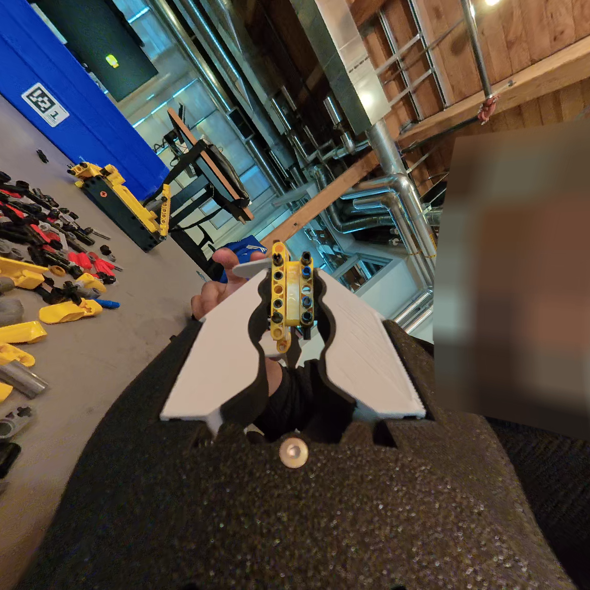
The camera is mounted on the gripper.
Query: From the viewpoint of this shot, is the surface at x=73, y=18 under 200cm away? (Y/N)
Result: N
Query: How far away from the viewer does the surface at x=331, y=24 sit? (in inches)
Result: 81.6in
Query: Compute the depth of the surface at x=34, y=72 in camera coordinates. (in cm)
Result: 31.9cm
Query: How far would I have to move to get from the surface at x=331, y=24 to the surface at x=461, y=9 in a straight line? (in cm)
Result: 103.9cm
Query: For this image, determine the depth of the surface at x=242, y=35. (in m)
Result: 3.722m
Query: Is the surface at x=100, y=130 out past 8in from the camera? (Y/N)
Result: Y
